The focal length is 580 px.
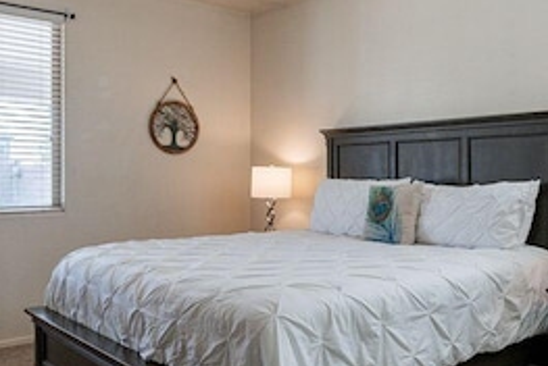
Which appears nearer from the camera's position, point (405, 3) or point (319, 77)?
point (405, 3)

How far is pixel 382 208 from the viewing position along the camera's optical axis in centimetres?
370

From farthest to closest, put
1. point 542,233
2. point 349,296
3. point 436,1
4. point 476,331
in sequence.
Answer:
point 436,1 → point 542,233 → point 476,331 → point 349,296

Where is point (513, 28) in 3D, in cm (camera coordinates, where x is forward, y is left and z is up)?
(353, -154, 100)

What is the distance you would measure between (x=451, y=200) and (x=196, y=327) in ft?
6.27

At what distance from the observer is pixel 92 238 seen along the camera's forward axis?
4951 mm

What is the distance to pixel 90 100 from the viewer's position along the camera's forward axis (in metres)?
4.93

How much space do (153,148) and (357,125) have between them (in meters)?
1.78

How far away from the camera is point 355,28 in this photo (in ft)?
15.5

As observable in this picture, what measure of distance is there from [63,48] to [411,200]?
9.71 ft

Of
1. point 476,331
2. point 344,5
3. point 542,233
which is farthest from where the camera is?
point 344,5

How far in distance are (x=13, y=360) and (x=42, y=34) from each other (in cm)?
238

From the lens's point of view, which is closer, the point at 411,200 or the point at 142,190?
the point at 411,200

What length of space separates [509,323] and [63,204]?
3492 millimetres

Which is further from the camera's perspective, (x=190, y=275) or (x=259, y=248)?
(x=259, y=248)

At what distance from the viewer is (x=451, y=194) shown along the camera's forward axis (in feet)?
11.6

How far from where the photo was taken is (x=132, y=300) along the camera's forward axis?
2652mm

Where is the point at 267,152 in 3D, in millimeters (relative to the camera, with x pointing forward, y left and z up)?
(5650, 21, 292)

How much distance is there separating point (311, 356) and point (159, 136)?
3.57 m

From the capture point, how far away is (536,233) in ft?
10.9

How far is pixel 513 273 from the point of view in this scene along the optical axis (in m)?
2.85

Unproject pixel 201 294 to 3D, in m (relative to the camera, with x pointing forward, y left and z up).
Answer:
(2.29, 0.26, -0.42)

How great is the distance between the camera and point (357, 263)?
2827 millimetres
